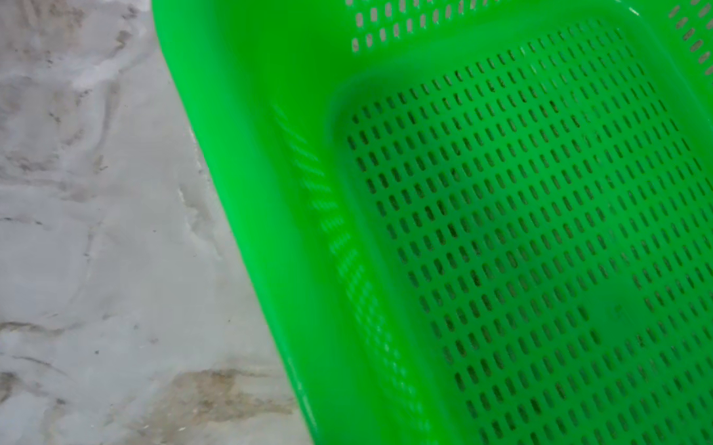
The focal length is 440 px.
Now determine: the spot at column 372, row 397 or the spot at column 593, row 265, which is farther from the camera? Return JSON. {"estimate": "spot at column 593, row 265"}
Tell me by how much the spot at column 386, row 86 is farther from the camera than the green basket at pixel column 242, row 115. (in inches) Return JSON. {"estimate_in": 4.0}
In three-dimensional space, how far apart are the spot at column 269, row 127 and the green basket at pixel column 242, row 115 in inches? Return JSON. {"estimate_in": 0.3}
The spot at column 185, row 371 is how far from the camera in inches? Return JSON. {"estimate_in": 7.8}
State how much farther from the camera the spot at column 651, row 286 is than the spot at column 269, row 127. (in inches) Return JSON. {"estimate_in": 2.6}
